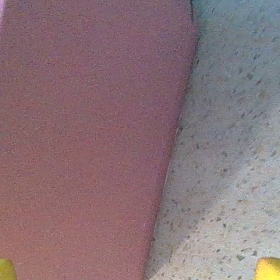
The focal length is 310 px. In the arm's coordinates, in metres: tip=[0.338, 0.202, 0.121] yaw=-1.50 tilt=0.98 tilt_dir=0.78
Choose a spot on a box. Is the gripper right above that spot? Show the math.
Box: pixel (74, 150)
Where the gripper would land: (273, 253)
Offset right in the image ≈ -0.046 m
Offset up in the image ≈ 0.050 m
Image right, in the arm's axes = (cos(yaw), sin(yaw)) = (cos(-1.50), sin(-1.50)) = (0.071, -0.997)
Image up, in the arm's axes = (-sin(yaw), cos(yaw)) = (0.997, 0.071)
Move = offset right × image right + offset up × image up = -0.046 × (0.071, -0.997) + 0.050 × (0.997, 0.071) = (0.047, 0.049) m
Goal = tip + move = (0.338, 0.202) + (0.047, 0.049) = (0.385, 0.251) m
Length of the move = √(0.047² + 0.049²) = 0.068 m
Lined up (within 0.02 m)? 0.068 ≥ 0.02, so no
